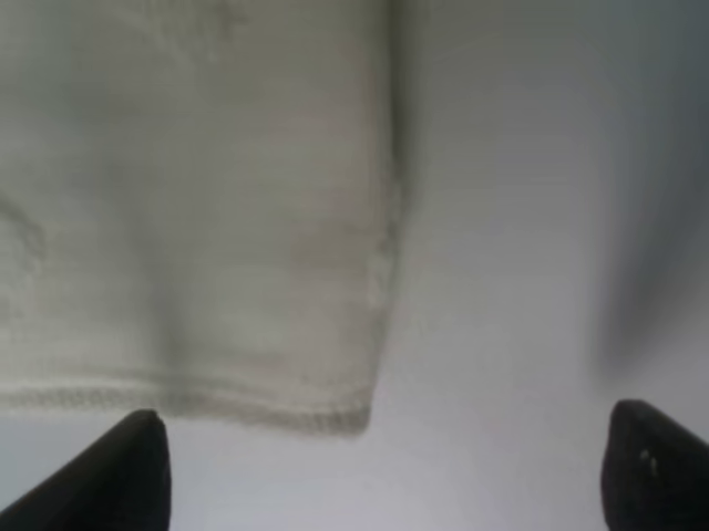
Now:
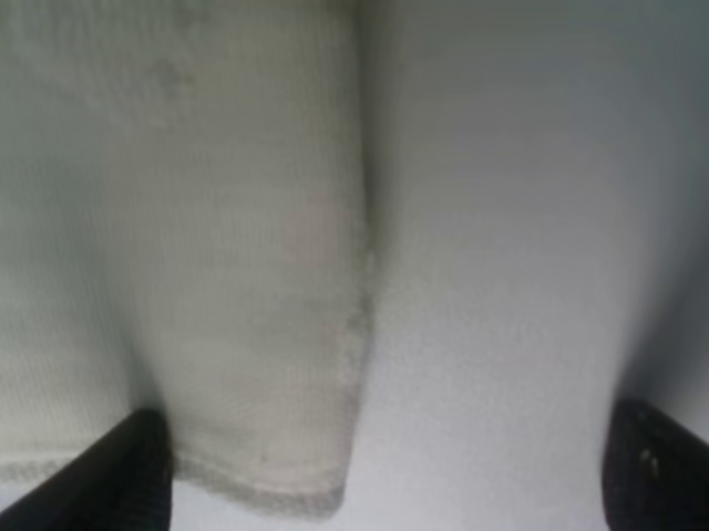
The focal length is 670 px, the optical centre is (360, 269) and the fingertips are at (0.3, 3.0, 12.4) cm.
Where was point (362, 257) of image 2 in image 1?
[390, 186]
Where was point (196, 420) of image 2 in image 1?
[230, 349]
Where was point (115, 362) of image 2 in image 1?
[151, 288]
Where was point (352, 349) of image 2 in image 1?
[381, 272]
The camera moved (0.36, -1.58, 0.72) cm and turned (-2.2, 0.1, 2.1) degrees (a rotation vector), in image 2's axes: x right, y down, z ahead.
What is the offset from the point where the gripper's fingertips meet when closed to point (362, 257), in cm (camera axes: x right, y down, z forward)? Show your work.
Same point in image 1: (390, 186)
Lens distortion: small
Without the rotation = (390, 186) rotated by (2.2, -0.1, -2.1) degrees = (385, 159)
Disparity in y = 159 - 257 = -98 px
Pixels from centre = 159 - 269 = -110 px
Depth = (focal length × move down - pixels from centre × move ahead) / disparity = (670 × (-1.58) - (-110) × 0.72) / (-98) = (-1058.6 - (-79.2)) / (-98) = -979.4 / (-98) = 10.0 cm
Right of the camera = (x - centre x) × depth / focal length = (362 - 360) × 10.0 / 670 = 0.0 cm
Down from the camera = (y - centre y) × depth / focal length = (257 - 269) × 10.0 / 670 = -0.2 cm
Offset = (right, down, depth) - fingertips = (0.0, -0.2, 10.0) - (0.3, 3.0, 12.4) = (-0.3, -3.2, -2.4) cm
Between the fingers? no
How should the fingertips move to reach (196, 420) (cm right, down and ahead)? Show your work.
Same point in image 1: (230, 349)
Lens distortion: small
Without the rotation = (230, 349) rotated by (2.2, -0.1, -2.1) degrees = (232, 328)
Disparity in y = 328 - 420 = -92 px
Pixels from centre = 328 - 269 = 59 px
Depth = (focal length × move down - pixels from centre × move ahead) / disparity = (670 × (-1.58) - 59 × 0.72) / (-92) = (-1058.6 - 42.48) / (-92) = -1101.08 / (-92) = 12.0 cm
Right of the camera = (x - centre x) × depth / focal length = (196 - 360) × 12.0 / 670 = -2.9 cm
Down from the camera = (y - centre y) × depth / focal length = (420 - 269) × 12.0 / 670 = 2.7 cm
Offset = (right, down, depth) - fingertips = (-2.9, 2.7, 12.0) - (0.3, 3.0, 12.4) = (-3.2, -0.3, -0.4) cm
Between the fingers? maybe
